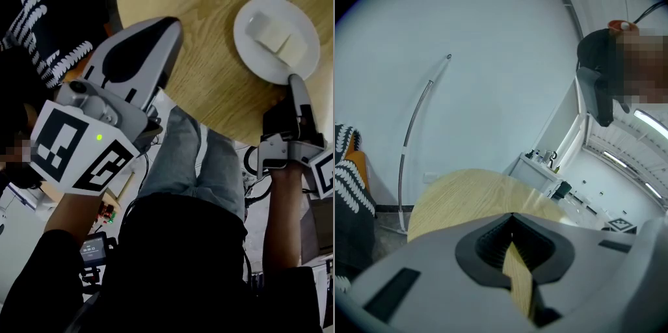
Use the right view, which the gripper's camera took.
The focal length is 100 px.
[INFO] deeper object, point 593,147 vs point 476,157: point 593,147
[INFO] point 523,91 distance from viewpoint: 67.6 cm
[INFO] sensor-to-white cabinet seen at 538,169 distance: 95.7 cm
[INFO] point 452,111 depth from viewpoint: 49.6 cm
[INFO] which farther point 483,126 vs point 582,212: point 582,212
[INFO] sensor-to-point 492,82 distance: 51.5 cm
